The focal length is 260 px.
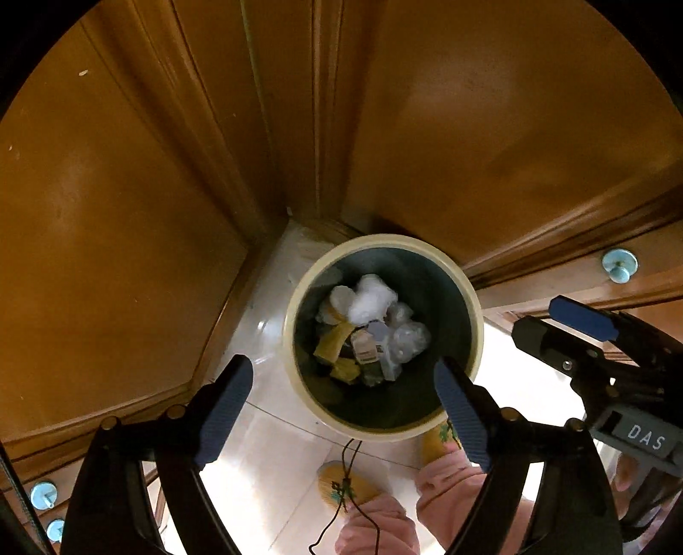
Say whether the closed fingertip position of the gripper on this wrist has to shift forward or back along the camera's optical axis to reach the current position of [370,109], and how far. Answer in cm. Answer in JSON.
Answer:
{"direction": "forward", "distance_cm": 2.7}

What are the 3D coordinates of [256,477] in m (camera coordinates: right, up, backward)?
(-0.166, -0.373, -0.407)

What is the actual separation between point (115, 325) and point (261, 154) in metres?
0.216

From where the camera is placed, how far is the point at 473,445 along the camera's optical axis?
65 millimetres

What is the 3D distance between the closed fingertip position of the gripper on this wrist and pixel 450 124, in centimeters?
16.0

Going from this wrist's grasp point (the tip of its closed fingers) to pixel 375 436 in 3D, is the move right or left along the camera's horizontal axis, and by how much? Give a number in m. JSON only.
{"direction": "right", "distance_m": 0.035}

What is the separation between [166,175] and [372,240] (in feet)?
0.657

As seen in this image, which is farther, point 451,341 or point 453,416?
point 451,341

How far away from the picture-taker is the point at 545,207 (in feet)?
0.474

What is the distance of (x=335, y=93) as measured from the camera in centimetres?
15.4

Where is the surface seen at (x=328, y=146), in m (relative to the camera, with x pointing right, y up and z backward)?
(-0.011, 0.135, -0.223)

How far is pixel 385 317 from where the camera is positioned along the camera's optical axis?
1.395 feet

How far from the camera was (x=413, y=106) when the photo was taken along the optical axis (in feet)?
0.454

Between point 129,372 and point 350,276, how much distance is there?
306 mm

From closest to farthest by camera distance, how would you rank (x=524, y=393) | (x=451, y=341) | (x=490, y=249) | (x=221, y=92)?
1. (x=221, y=92)
2. (x=490, y=249)
3. (x=451, y=341)
4. (x=524, y=393)

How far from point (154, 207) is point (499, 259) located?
0.315 metres

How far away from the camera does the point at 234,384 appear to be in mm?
90

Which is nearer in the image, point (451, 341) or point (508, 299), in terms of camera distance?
point (508, 299)

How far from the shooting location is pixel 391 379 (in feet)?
1.331

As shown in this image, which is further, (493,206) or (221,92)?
(493,206)

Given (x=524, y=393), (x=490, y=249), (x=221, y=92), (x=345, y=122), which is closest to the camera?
(x=221, y=92)

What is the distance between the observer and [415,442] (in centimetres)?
45.0

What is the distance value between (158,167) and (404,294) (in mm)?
368

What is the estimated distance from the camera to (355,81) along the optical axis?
13.6 cm

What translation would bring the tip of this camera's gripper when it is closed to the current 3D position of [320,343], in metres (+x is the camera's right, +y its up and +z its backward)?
(-0.028, -0.045, -0.254)

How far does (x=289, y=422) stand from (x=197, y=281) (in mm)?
315

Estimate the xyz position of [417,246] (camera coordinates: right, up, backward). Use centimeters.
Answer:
(8.5, 4.7, -28.1)
